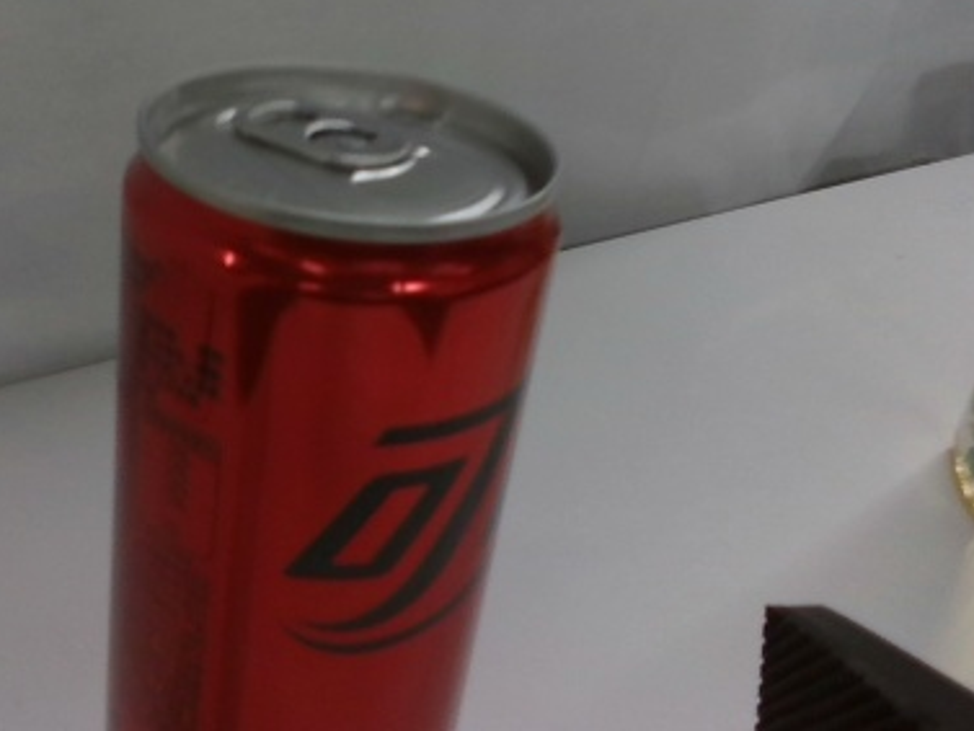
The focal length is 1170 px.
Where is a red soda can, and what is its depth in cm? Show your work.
Location: (244, 515)
Edges: (121, 397), (516, 409)
Apparent size = sqrt((516 - 121)**2 + (409 - 397)**2) = 395 px
Actual size ~ 5.9 cm
Depth = focal length * actual size / apparent size = 1170 * 5.9 / 395 = 17.5 cm
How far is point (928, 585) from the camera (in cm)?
29.3
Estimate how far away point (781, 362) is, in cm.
36.8
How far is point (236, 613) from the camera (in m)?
0.17
